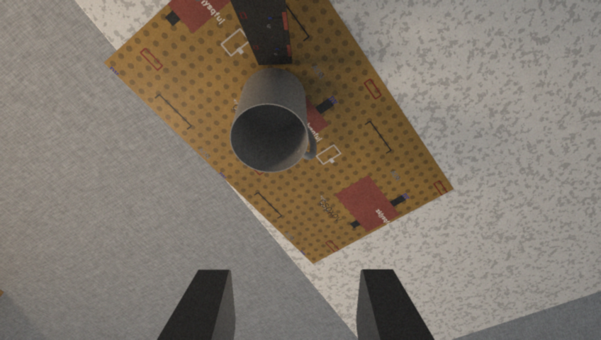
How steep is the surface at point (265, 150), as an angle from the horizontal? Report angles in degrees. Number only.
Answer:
90
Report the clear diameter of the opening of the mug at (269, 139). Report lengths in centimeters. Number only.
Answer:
9.2
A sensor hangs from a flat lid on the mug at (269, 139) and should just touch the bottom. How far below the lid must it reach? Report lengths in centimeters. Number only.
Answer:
11.9
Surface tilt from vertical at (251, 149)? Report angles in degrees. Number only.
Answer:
0
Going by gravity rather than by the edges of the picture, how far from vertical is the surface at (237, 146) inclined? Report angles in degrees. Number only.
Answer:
0
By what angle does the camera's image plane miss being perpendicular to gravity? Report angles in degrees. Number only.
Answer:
33
